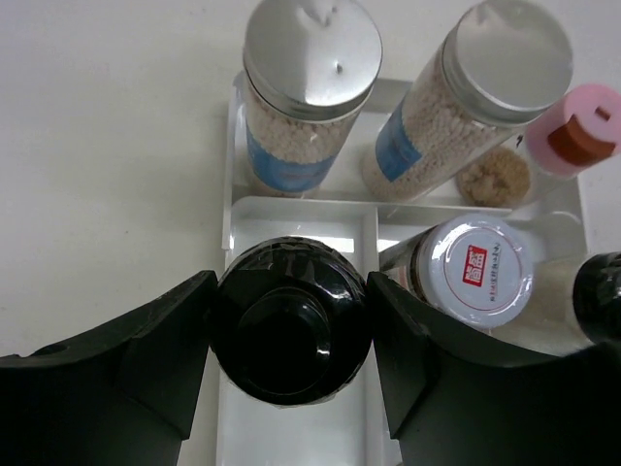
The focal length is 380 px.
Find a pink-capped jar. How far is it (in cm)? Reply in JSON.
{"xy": [576, 133], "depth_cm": 21.5}
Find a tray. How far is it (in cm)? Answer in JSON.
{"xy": [343, 431], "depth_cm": 26.6}
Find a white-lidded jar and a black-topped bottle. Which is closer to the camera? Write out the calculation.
White-lidded jar: at (311, 50), depth ≈ 15.3 cm
Black-topped bottle: at (289, 319), depth ≈ 10.5 cm
Comparison: 10.5 < 15.3
Closer: black-topped bottle
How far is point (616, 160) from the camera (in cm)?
34.5
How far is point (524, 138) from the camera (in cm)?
24.5
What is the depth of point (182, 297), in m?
0.11
